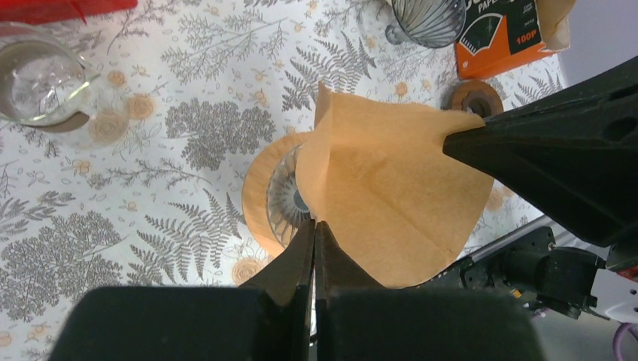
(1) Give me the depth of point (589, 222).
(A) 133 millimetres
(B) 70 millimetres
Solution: A
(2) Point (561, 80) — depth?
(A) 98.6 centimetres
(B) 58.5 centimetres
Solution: B
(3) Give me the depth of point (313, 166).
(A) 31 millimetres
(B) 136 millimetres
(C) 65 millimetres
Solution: B
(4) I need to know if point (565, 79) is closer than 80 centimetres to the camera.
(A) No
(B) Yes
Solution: B
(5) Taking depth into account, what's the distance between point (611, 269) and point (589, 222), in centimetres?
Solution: 2.0 centimetres
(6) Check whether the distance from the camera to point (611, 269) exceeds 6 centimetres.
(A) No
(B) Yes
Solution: B
